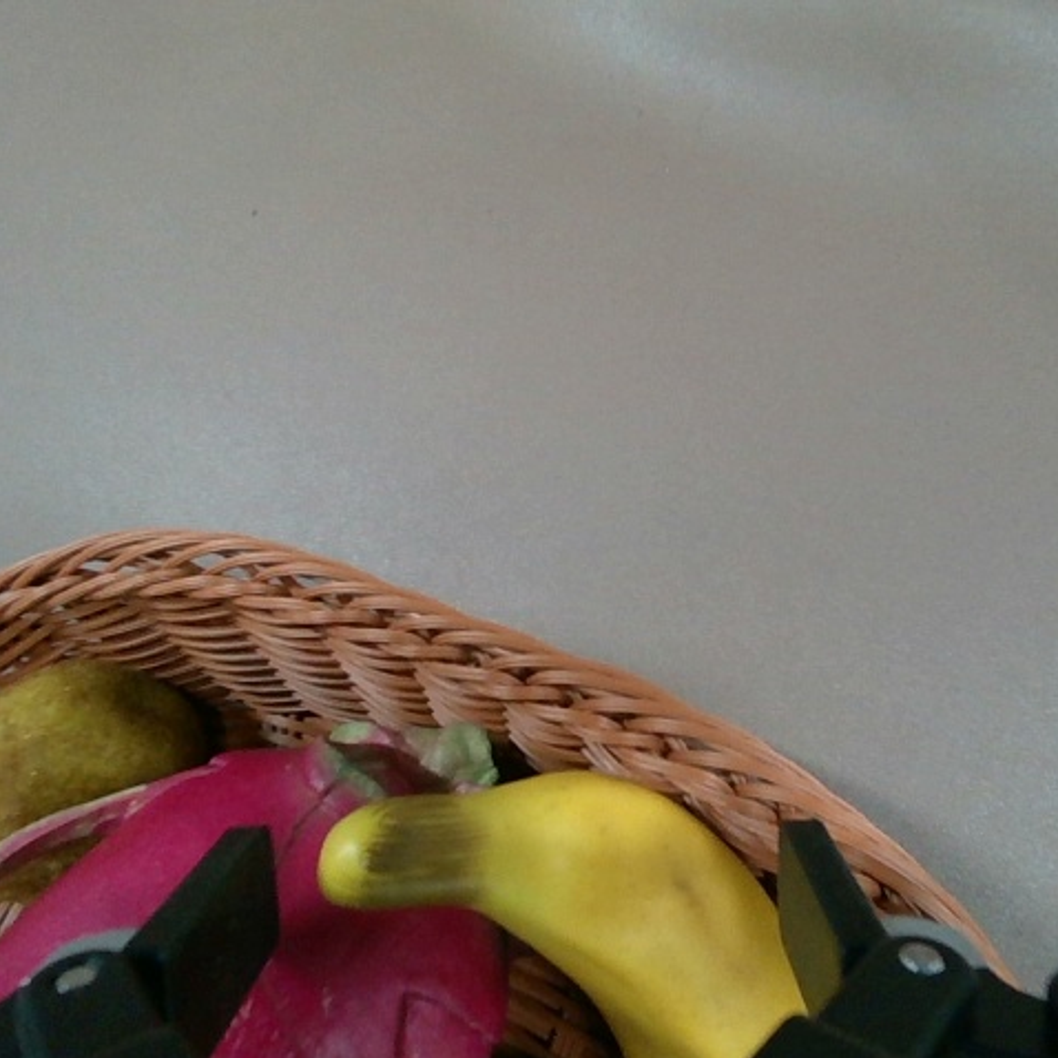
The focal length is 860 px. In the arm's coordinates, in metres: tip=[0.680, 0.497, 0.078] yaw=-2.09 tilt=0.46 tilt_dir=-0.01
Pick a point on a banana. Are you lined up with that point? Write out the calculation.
Banana: at (583, 862)
Going straight down, the gripper lands at: (529, 846)
Error right in the picture ~ 0.012 m
Error up in the picture ~ -0.002 m
Picture right, in the arm's axes = (cos(yaw), sin(yaw)) = (cos(-2.09), sin(-2.09)) = (-0.496, -0.868)
Picture up, in the arm's axes = (-sin(yaw), cos(yaw)) = (0.868, -0.496)
Move = error right * picture right + error up * picture up = 0.012 * (-0.496, -0.868) + (-0.002) * (0.868, -0.496) = (-0.008, -0.009) m
New position = tip + move = (0.680, 0.497) + (-0.008, -0.009) = (0.672, 0.488) m
Distance to move = sqrt((-0.008)**2 + (-0.009)**2) = 0.012 m
Lined up (within 0.02 m)? 0.012 < 0.02, so yes
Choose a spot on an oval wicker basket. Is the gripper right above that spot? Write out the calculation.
Oval wicker basket: at (293, 640)
Going straight down, the gripper lands at: (529, 846)
Error right in the picture ~ -0.068 m
Error up in the picture ~ 0.046 m
Picture right, in the arm's axes = (cos(yaw), sin(yaw)) = (cos(-2.09), sin(-2.09)) = (-0.496, -0.868)
Picture up, in the arm's axes = (-sin(yaw), cos(yaw)) = (0.868, -0.496)
Move = error right * picture right + error up * picture up = -0.068 * (-0.496, -0.868) + 0.046 * (0.868, -0.496) = (0.074, 0.036) m
New position = tip + move = (0.680, 0.497) + (0.074, 0.036) = (0.754, 0.533) m
Distance to move = sqrt(0.074**2 + 0.036**2) = 0.082 m
Lined up (within 0.02 m)? 0.082 >= 0.02, so no
